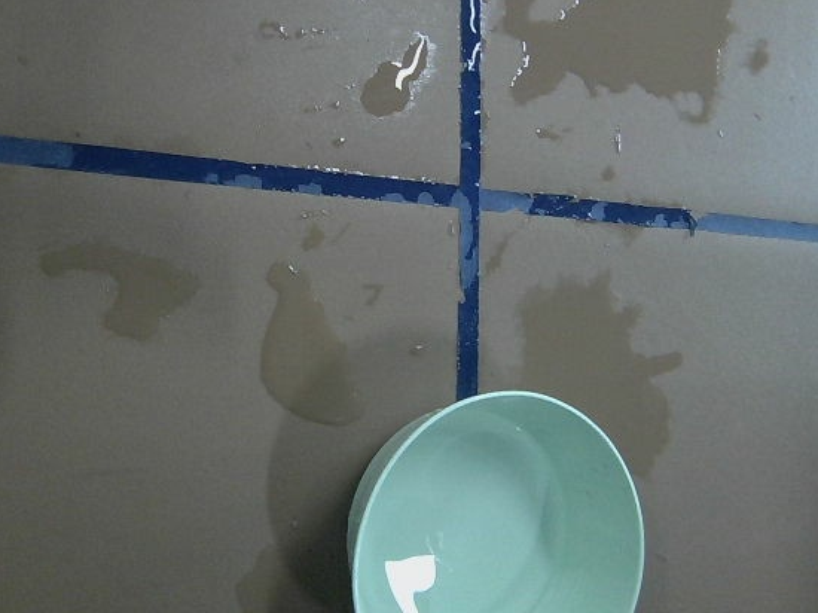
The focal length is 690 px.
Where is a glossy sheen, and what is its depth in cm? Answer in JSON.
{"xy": [412, 583], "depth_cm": 27.7}
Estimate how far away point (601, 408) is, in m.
0.322
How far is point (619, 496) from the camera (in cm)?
27.7
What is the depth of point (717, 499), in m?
0.341
